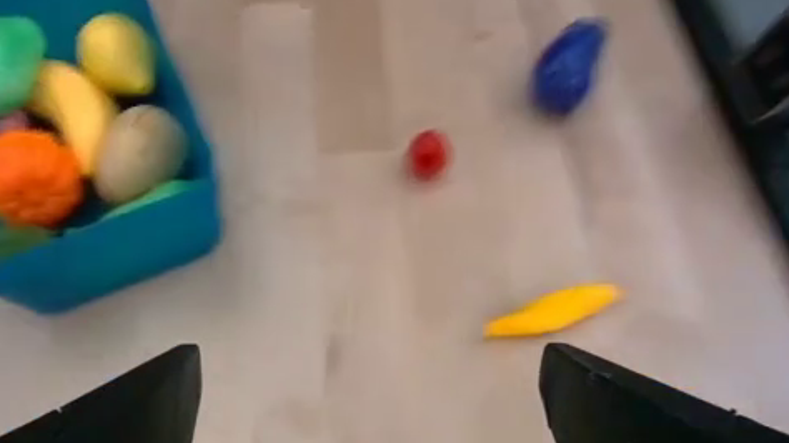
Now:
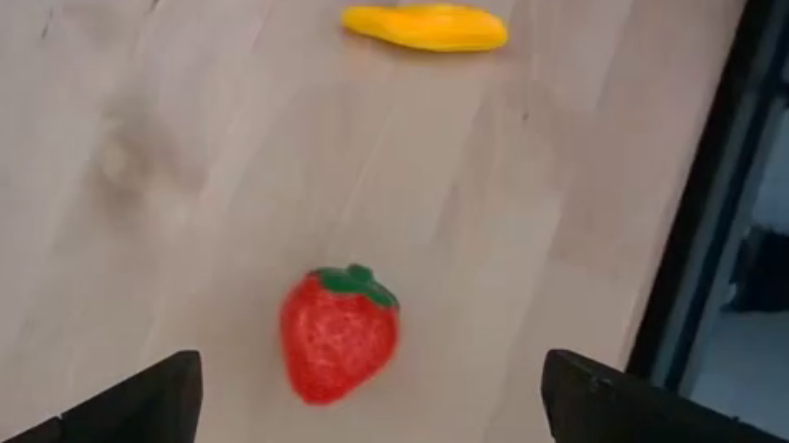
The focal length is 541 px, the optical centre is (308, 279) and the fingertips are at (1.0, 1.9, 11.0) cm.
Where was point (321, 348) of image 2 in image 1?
out of view
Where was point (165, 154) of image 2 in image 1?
out of view
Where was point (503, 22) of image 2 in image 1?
[614, 285]
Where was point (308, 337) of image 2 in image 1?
out of view
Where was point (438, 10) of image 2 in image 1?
[557, 297]
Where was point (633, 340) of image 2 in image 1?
out of view
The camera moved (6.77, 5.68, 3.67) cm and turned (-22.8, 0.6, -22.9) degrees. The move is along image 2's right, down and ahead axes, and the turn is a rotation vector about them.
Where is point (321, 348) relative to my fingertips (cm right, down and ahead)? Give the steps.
Match in image 1: out of view, so can't triangulate
Estimated depth ≈ 17.4 cm
Right of the camera = (x - centre x) × depth / focal length = (321 - 308) × 17.4 / 541 = 0.4 cm
Down from the camera = (y - centre y) × depth / focal length = (348 - 279) × 17.4 / 541 = 2.2 cm
Offset = (right, down, depth) - fingertips = (0.4, 2.2, 17.4) - (1.0, 1.9, 11.0) = (-0.6, 0.3, 6.4) cm
Would the fingertips close on that exact spot? no
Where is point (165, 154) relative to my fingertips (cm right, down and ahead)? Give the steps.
Match in image 1: out of view, so can't triangulate
Estimated depth ≈ 20.5 cm
Right of the camera = (x - centre x) × depth / focal length = (165 - 308) × 20.5 / 541 = -5.4 cm
Down from the camera = (y - centre y) × depth / focal length = (154 - 279) × 20.5 / 541 = -4.7 cm
Offset = (right, down, depth) - fingertips = (-5.4, -4.7, 20.5) - (1.0, 1.9, 11.0) = (-6.4, -6.6, 9.5) cm
Would the fingertips close on that exact spot? no
